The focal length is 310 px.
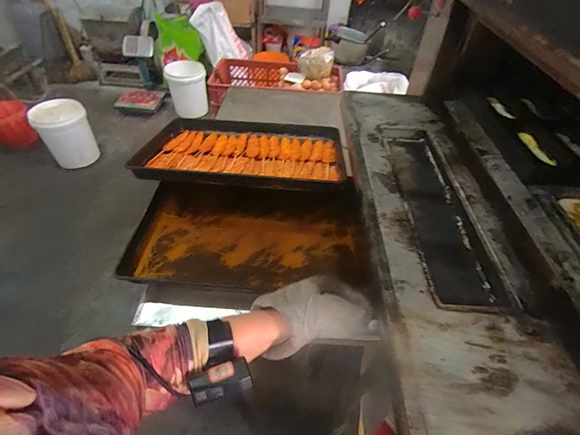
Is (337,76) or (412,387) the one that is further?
(337,76)

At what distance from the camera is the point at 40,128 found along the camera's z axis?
186.6cm

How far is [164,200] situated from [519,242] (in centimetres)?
83.5

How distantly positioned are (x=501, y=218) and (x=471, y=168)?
176 mm

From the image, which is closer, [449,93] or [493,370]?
[493,370]

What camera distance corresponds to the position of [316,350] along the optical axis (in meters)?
1.14

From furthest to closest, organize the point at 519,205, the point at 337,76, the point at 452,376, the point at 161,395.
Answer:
the point at 337,76 → the point at 519,205 → the point at 452,376 → the point at 161,395

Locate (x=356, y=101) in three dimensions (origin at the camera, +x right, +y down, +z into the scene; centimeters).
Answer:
(19.9, -34.7, 93.7)

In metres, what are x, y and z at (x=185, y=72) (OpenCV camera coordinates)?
(-0.845, -1.172, 2.523)

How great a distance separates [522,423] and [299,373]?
855mm

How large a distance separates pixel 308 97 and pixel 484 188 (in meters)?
1.07

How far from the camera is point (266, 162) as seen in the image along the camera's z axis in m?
0.98

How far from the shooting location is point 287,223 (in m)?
0.87

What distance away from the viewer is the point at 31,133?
1.90 m

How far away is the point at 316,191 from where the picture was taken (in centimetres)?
86.0

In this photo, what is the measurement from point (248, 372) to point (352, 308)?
15.4cm

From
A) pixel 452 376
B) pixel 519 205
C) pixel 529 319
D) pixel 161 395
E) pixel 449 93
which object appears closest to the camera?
pixel 161 395

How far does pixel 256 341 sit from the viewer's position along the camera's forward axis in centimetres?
41.3

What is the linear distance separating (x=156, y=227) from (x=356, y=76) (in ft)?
4.42

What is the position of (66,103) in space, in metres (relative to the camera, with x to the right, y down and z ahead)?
(-1.359, -0.691, 1.897)

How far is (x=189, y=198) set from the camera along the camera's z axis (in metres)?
0.87

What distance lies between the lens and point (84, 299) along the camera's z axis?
150.2cm

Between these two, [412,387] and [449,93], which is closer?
[412,387]
